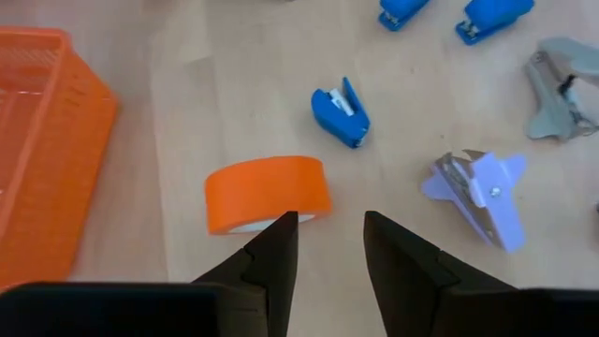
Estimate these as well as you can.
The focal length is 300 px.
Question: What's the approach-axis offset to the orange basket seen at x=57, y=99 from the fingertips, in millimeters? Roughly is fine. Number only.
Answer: 64

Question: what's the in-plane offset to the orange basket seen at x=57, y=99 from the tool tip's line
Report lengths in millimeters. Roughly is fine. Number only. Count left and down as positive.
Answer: +139, -37

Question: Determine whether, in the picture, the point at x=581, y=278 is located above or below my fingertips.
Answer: Below

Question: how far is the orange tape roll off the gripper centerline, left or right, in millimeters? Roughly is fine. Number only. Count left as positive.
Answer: +28

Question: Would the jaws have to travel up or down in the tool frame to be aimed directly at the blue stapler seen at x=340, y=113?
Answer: up

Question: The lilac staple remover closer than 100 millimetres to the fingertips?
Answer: Yes

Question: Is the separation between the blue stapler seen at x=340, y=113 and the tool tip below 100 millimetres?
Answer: Yes

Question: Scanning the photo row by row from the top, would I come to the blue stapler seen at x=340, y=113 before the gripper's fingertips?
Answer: Yes

